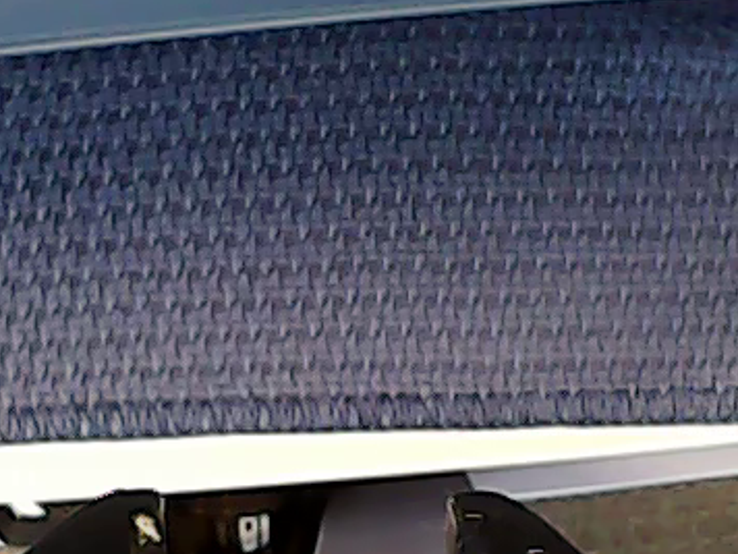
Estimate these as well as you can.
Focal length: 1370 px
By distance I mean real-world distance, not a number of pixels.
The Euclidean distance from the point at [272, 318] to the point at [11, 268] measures fifty-five millimetres.
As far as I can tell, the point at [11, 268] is two hundred seventy-five millimetres from the camera.
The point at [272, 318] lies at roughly two hundred seventy-seven millimetres from the camera.
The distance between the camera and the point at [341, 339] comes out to two hundred seventy-eight millimetres.
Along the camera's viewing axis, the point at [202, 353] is two hundred seventy-eight millimetres out.
